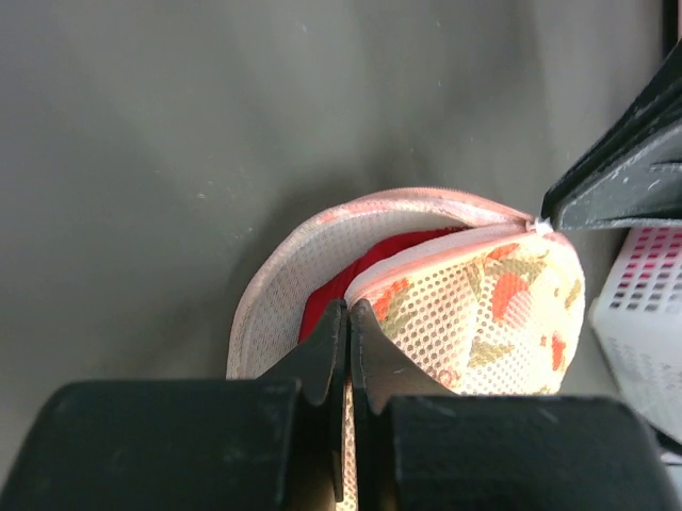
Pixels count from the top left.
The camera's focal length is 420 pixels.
Question: Compute the depth of pixel (490, 109) in camera coordinates. In cm, please. Reply in plain English.
Answer: Pixel (490, 109) sits about 23.8 cm away.

Question: Pixel (658, 405) or pixel (614, 155), farther from camera? Reply in plain English.
Answer: Pixel (658, 405) is further.

Question: Estimate how far from the lens pixel (389, 201) is. In cm, please. Reply in plain English.
Answer: Depth: 15.2 cm.

